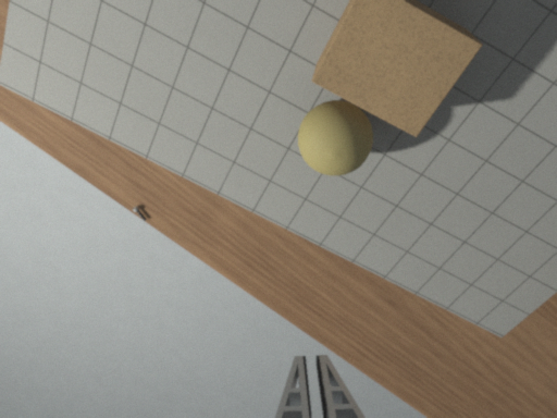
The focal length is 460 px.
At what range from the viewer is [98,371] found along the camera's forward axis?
2170 mm

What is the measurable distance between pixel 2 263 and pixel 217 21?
73.70 inches

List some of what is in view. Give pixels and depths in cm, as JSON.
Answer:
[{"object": "box", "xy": [395, 60], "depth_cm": 34.3}, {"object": "ball", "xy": [335, 137], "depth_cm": 37.7}]

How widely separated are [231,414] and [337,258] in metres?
1.93

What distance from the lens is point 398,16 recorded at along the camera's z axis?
0.33m

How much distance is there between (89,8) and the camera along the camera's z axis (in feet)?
1.36

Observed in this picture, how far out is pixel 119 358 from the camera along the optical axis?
6.877 ft

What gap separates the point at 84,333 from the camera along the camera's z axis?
80.28 inches

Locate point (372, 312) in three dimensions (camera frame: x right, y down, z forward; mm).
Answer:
(114, 126, 555)

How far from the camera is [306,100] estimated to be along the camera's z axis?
16.92 inches

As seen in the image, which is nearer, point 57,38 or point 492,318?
point 57,38

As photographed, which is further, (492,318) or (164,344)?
(164,344)

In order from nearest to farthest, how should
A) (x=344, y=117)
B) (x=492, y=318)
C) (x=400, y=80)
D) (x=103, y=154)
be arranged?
(x=400, y=80), (x=344, y=117), (x=103, y=154), (x=492, y=318)

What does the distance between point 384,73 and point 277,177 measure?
16.7cm

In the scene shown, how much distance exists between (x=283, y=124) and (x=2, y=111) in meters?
0.30

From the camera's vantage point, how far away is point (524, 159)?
0.43 metres

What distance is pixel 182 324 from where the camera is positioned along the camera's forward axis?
75.51 inches

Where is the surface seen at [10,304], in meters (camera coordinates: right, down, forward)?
(-1.175, 0.417, 2.008)
